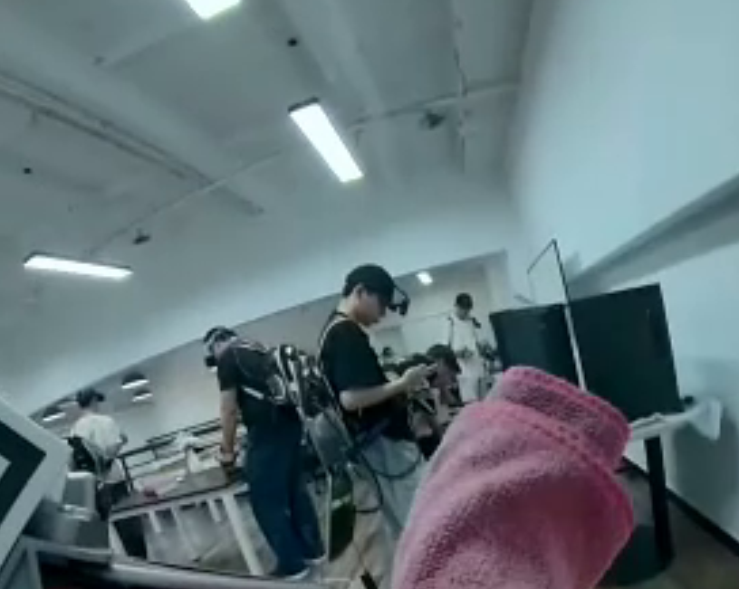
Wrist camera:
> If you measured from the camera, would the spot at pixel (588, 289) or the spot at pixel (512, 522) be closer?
the spot at pixel (512, 522)
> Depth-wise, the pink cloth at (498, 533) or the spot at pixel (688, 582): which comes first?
the pink cloth at (498, 533)
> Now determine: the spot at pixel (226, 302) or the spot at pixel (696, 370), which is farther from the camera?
the spot at pixel (226, 302)
